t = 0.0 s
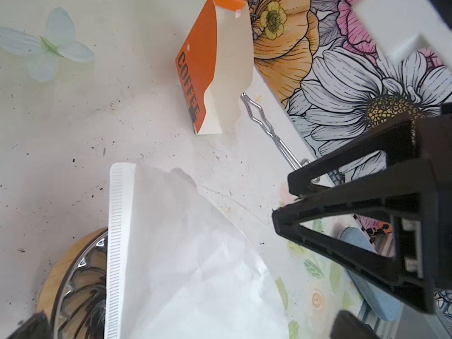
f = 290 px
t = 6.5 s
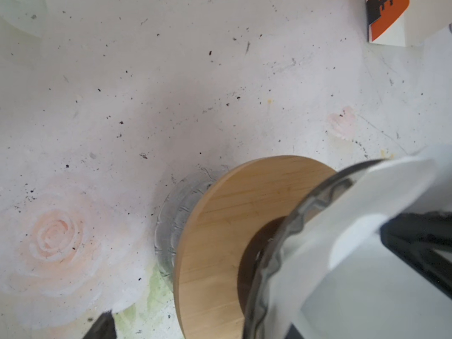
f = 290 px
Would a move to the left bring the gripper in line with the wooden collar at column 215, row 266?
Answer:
no
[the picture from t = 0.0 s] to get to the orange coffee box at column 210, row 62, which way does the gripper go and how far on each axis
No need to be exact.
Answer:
I'd say 1 inch to the right, 1 inch up and 13 inches forward.
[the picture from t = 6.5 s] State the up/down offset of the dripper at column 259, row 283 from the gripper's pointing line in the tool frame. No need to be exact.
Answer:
Jog 1 inch up.
